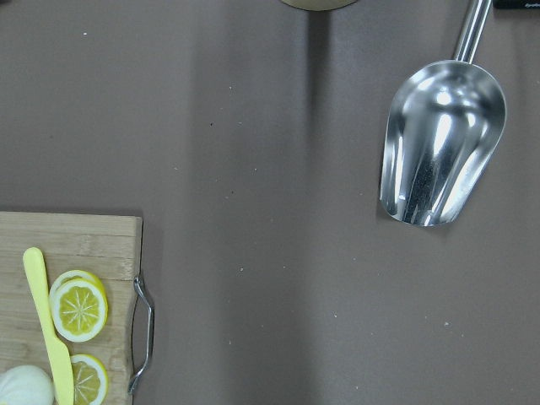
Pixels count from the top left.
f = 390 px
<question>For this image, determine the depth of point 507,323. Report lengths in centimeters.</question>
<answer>approx. 35.9 centimeters</answer>
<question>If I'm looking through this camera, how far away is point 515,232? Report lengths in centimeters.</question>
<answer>approx. 36.4 centimeters</answer>
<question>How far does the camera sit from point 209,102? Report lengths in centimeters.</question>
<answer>approx. 41.1 centimeters</answer>
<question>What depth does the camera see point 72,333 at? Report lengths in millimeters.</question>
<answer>approx. 377 millimeters</answer>
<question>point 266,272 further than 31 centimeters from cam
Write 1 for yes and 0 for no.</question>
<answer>1</answer>
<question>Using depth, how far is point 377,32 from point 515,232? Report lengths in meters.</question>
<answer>approx. 0.235 meters</answer>
